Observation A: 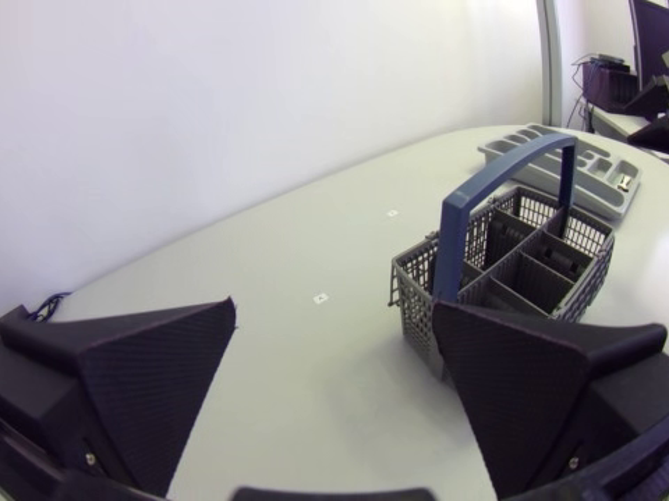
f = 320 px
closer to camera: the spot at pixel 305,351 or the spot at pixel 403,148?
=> I'd say the spot at pixel 305,351.
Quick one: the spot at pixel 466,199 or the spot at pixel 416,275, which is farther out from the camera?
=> I think the spot at pixel 416,275.
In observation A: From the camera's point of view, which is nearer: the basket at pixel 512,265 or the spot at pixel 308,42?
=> The closer one is the basket at pixel 512,265.
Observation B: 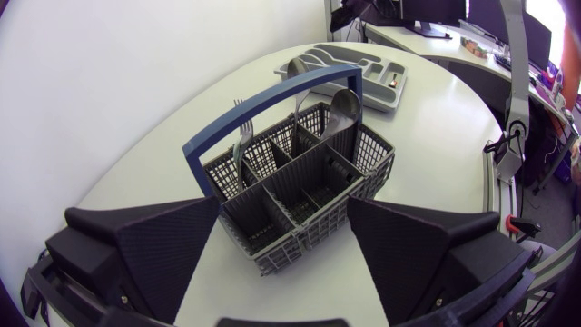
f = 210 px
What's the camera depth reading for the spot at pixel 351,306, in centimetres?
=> That's 20.0cm.
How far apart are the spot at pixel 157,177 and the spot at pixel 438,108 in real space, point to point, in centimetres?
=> I'd say 83.5cm.
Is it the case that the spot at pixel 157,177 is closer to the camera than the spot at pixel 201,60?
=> yes
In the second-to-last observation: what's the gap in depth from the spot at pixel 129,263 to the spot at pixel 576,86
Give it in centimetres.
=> It's 46.2cm deeper.
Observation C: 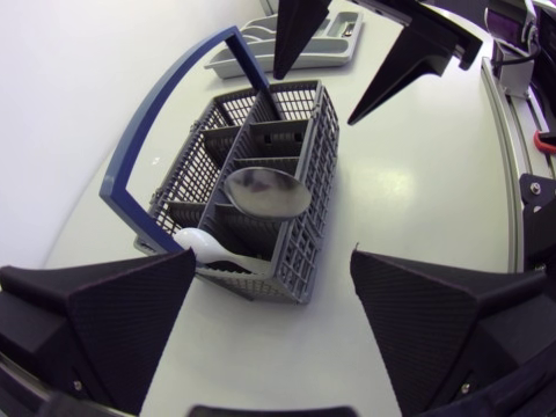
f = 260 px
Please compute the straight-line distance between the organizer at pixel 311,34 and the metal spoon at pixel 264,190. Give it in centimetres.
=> 13.9cm or so.
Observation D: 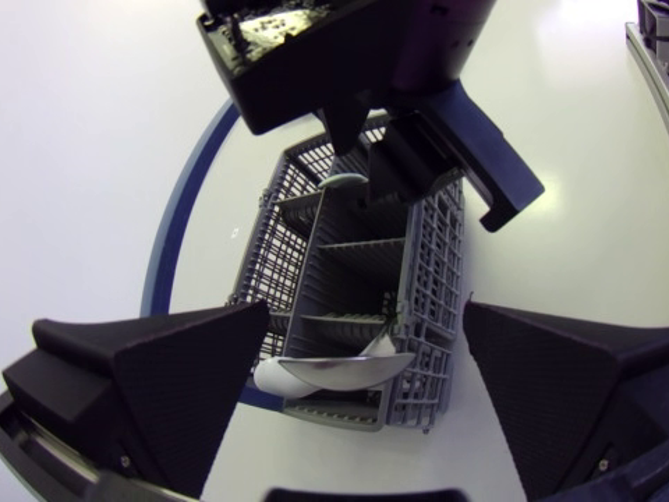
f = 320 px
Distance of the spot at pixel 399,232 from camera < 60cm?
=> yes
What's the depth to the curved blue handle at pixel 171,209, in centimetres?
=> 13.5cm, roughly.
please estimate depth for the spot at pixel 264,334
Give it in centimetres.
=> I'd say 10.6cm.
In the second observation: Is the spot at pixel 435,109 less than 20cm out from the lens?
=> no
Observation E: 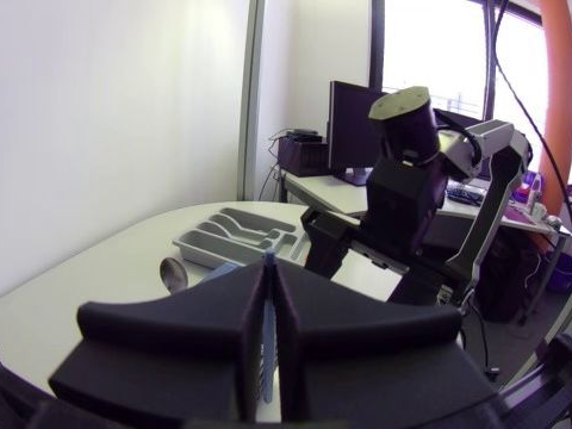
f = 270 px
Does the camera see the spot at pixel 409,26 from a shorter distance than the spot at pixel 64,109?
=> no
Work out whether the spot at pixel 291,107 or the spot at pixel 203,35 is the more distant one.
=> the spot at pixel 291,107
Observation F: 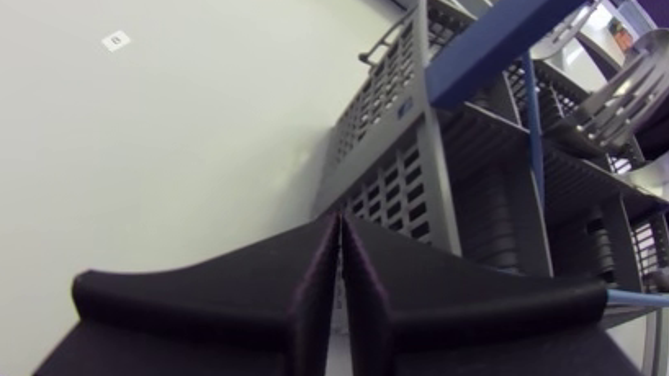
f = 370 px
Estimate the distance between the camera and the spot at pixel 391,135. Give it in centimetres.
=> Close to 14.3cm.
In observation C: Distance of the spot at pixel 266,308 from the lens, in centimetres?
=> 27.6cm from the camera.
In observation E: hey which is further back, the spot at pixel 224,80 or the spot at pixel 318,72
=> The more distant is the spot at pixel 318,72.
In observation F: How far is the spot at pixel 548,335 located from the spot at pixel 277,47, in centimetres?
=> About 27.2cm apart.
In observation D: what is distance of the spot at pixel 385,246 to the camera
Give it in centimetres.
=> 19.4cm from the camera.
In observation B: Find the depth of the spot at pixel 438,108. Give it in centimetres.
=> Roughly 47.9cm from the viewpoint.
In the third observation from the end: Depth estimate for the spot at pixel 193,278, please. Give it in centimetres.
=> Maybe 55.5cm.
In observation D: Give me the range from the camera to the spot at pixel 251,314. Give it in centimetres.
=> It's roughly 9.6cm from the lens.
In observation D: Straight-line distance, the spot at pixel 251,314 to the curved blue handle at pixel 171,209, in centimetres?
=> Around 7.4cm.
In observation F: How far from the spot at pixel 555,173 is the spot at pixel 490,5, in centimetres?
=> Straight line: 29.7cm.
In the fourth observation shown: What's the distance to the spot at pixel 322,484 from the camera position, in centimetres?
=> 24.9cm from the camera.
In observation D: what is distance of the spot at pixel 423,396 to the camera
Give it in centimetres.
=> It's roughly 17.0cm from the lens.
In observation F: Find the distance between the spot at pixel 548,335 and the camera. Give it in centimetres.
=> Looks like 4.1cm.
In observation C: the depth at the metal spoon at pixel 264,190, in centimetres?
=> It's 13.3cm away.
